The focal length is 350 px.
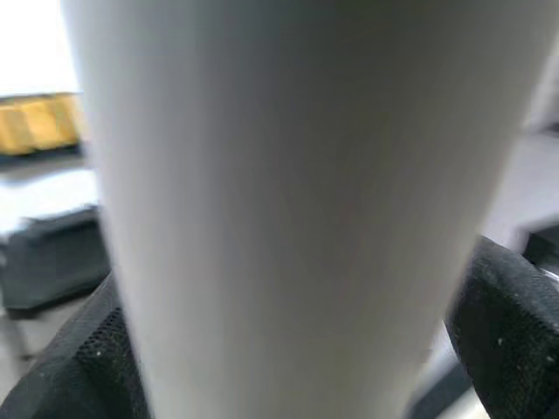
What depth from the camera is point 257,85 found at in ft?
0.126

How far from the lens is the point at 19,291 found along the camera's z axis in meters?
0.768

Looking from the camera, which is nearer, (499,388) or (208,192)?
(208,192)

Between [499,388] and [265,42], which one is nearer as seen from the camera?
[265,42]

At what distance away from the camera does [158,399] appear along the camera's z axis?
0.220 feet

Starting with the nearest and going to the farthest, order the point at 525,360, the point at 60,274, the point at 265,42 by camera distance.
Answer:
1. the point at 265,42
2. the point at 525,360
3. the point at 60,274

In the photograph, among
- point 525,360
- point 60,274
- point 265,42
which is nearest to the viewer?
point 265,42

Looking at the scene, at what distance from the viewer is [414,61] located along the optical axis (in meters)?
0.037

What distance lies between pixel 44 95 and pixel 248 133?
1045 millimetres

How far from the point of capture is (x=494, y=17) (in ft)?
0.123

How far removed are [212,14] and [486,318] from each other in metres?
0.067

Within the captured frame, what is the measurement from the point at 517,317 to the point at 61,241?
39.02 inches

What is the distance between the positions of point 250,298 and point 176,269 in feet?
0.038

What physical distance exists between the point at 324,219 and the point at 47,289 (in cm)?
92.6

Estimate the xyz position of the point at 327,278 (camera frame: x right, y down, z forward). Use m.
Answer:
(0.006, 0.010, 0.049)

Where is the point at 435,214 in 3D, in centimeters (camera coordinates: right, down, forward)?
(2.1, 0.1, 4.8)

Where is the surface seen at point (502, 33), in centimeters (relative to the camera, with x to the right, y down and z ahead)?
(2.4, -1.9, 3.9)

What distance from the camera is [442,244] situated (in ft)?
0.175

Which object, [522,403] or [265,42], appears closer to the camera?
[265,42]

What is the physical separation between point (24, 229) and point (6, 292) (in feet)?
0.608

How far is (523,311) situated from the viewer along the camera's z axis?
58mm

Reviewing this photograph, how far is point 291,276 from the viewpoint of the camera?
0.048 meters

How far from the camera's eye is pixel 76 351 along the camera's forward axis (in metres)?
0.056
